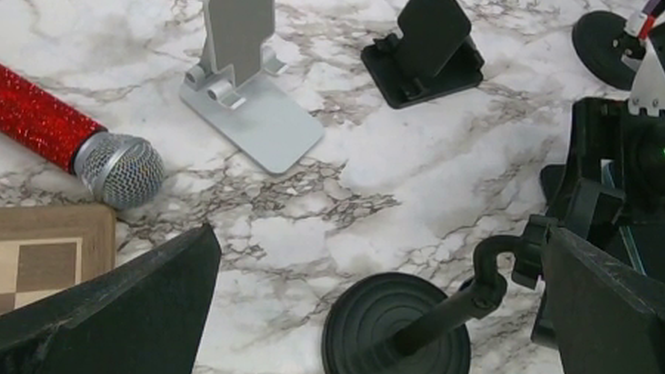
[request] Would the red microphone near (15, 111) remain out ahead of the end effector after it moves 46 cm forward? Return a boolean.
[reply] False
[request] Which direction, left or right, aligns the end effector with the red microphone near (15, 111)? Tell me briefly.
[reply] The red microphone near (15, 111) is positioned to the gripper's left.
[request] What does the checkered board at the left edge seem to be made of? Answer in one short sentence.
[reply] It seems to be made of wood.
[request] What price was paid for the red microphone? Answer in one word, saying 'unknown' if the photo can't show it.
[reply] Unknown
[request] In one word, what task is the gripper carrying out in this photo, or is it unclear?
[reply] Unclear
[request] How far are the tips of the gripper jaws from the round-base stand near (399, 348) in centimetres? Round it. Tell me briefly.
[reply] The round-base stand near (399, 348) is located 28 cm from the end effector's fingertips.
